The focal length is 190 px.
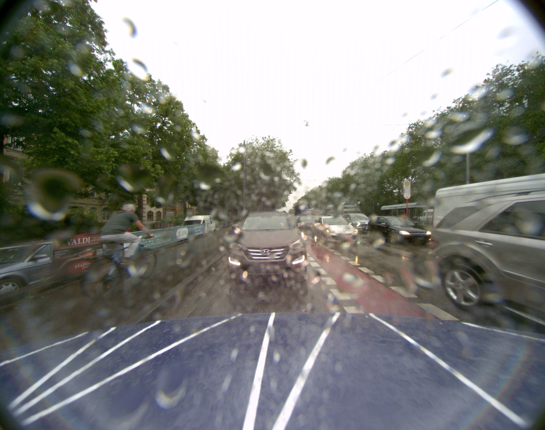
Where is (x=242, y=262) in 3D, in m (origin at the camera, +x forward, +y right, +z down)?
(3.94, -0.63, 0.92)

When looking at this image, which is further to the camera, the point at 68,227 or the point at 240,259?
the point at 68,227

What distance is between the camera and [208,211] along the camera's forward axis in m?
39.7

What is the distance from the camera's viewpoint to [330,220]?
11.0 m

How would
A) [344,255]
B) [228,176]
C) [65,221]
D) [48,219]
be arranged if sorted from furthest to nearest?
[228,176] → [65,221] → [48,219] → [344,255]

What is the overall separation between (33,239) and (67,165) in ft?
45.8

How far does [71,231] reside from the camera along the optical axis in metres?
18.3

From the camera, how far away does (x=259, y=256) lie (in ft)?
12.9

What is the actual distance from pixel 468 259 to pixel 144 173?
14.2 metres

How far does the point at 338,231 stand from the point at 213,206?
3174 centimetres

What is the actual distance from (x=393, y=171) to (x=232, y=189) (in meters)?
33.8

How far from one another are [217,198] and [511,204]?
37.6 meters

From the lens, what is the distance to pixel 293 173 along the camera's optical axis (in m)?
42.9

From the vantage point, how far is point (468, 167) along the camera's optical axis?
2739 cm

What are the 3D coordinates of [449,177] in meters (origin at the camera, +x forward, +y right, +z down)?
(31.31, 28.78, -6.42)

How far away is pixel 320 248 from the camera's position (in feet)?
31.3

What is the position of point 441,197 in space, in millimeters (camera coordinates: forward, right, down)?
(6909, 6067, -700)

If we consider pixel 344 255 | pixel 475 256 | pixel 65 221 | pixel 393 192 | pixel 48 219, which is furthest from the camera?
pixel 393 192

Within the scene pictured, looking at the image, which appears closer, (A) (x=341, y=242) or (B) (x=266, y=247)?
(B) (x=266, y=247)

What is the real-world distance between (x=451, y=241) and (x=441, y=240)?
0.24 meters

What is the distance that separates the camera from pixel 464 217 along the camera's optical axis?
3.10m

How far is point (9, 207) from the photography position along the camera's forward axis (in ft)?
29.3

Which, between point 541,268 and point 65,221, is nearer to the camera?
point 541,268
